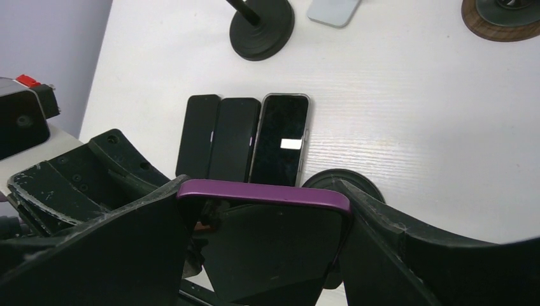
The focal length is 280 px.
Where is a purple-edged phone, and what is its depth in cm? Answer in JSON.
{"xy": [272, 245], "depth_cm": 11.7}
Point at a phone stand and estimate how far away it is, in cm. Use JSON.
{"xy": [263, 19], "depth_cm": 42.4}
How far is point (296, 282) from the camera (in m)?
0.137
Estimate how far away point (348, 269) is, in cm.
11.8
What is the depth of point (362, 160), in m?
0.341
